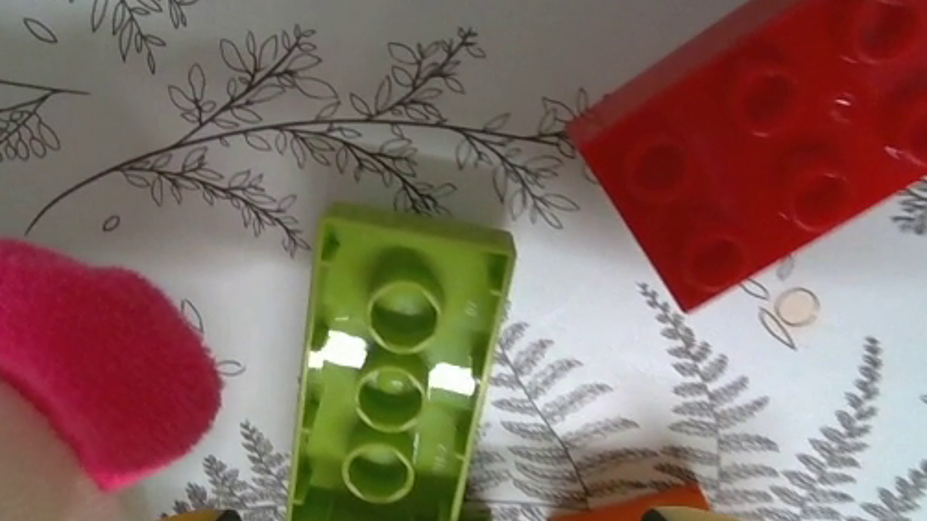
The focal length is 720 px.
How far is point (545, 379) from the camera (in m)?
0.137
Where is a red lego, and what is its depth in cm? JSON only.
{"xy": [854, 78], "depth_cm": 9.5}
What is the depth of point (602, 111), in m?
0.110
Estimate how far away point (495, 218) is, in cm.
12.6
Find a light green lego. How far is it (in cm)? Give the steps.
Position in the image: (407, 287)
Endpoints: (303, 365), (482, 395)
Apparent size = √((482 - 303)² + (395 - 365)²) = 181 px
True size ≈ 3.2 cm
Distance = focal length × true size / apparent size = 720 × 3.2 / 181 = 12.7 cm
